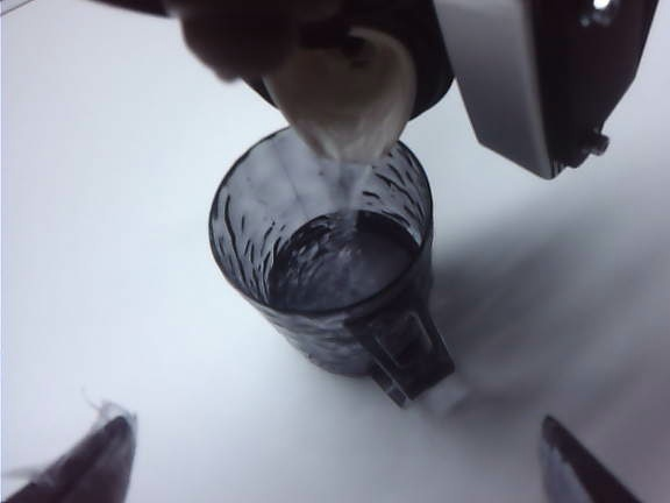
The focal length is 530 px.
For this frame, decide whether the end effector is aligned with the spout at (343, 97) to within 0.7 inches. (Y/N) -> N
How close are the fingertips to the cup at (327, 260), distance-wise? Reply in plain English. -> The cup at (327, 260) is located 6.5 inches from the end effector's fingertips.
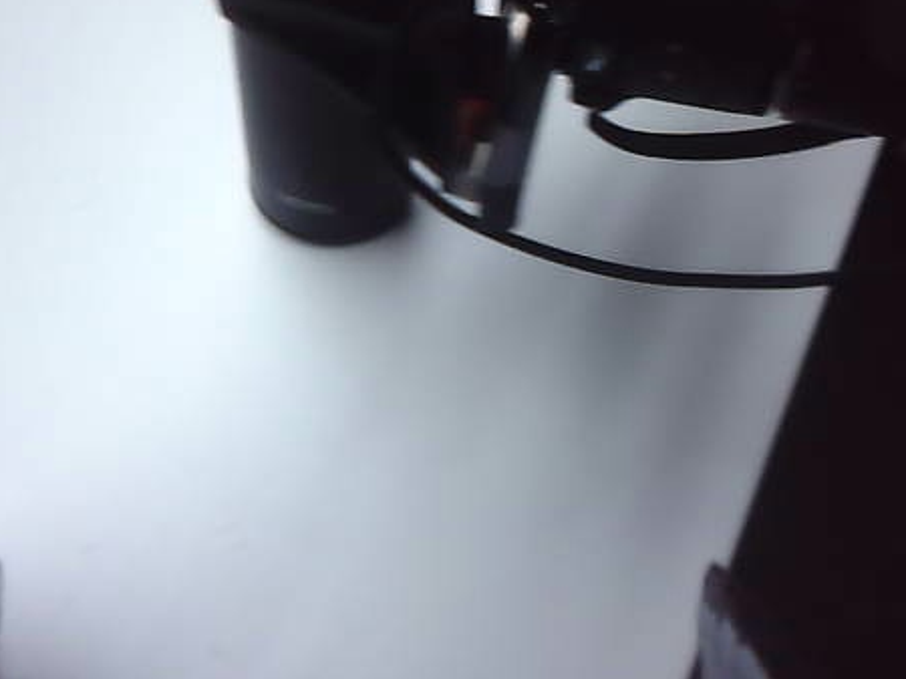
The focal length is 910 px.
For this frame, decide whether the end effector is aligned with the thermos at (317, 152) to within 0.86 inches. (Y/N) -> N
